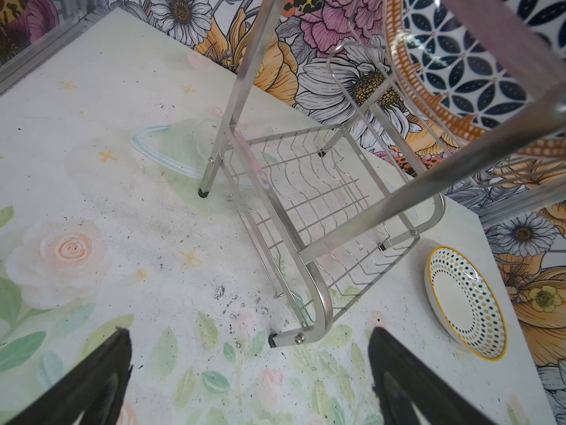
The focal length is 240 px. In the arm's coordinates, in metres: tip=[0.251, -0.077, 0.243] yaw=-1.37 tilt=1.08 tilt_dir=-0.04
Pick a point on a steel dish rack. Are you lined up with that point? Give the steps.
Steel dish rack: at (319, 206)
Where the gripper would land if lowered straight down: (167, 362)
Error right in the picture ≈ 0.251 m
Error up in the picture ≈ 0.248 m
Picture right, in the arm's axes = (cos(yaw), sin(yaw)) = (cos(-1.37), sin(-1.37)) = (0.199, -0.980)
Picture up, in the arm's axes = (-sin(yaw), cos(yaw)) = (0.980, 0.199)
Move = error right × picture right + error up × picture up = 0.251 × (0.199, -0.980) + 0.248 × (0.980, 0.199) = (0.293, -0.197) m
New position = tip + move = (0.251, -0.077) + (0.293, -0.197) = (0.544, -0.274) m
Length of the move = √(0.293² + (-0.197)²) = 0.353 m
Lined up (within 0.02 m)? 0.353 ≥ 0.02, so no
